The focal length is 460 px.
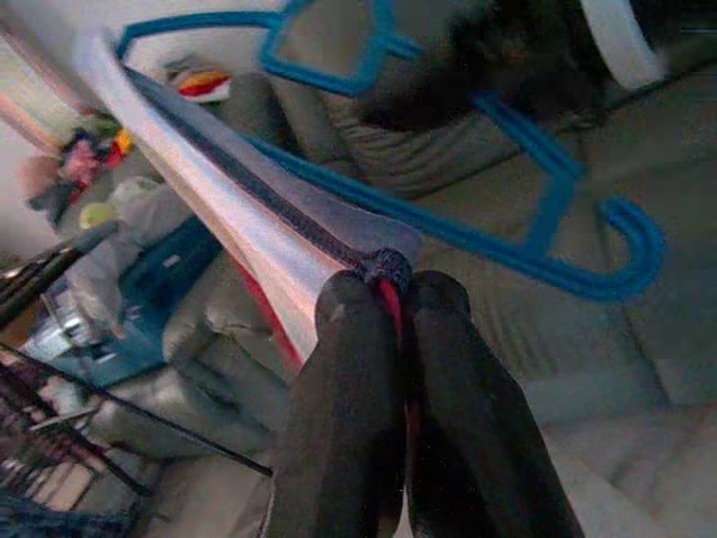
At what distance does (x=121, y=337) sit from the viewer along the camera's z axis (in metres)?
1.050

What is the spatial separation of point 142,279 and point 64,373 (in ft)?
0.918

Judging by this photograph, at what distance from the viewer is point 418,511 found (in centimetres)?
6.8

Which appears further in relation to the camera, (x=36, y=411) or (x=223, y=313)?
(x=36, y=411)

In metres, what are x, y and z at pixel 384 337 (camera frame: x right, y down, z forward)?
(0.004, 0.011, 0.071)

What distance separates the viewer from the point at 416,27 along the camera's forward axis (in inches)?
7.05

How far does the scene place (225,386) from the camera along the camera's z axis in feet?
3.401

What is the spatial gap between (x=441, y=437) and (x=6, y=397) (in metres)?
1.374

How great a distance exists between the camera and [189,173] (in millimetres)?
144

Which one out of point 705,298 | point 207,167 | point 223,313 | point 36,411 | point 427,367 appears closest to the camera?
point 427,367

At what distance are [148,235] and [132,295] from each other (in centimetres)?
15.8

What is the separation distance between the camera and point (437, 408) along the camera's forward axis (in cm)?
6.2

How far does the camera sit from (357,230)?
0.117m

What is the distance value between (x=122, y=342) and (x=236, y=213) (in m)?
1.090

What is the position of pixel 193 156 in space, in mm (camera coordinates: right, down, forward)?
(-54, -36, 145)

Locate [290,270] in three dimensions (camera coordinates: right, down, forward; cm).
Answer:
(-1.8, 0.1, 11.7)

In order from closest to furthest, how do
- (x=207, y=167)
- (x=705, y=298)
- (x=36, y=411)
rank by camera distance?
(x=207, y=167) → (x=705, y=298) → (x=36, y=411)

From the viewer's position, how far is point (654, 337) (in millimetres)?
566

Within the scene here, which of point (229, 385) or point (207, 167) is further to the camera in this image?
point (229, 385)

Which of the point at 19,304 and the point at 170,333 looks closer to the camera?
the point at 19,304

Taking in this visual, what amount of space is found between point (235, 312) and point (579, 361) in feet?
1.968

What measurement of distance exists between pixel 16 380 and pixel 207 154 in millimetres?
1275

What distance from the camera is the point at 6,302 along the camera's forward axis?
1.760 feet
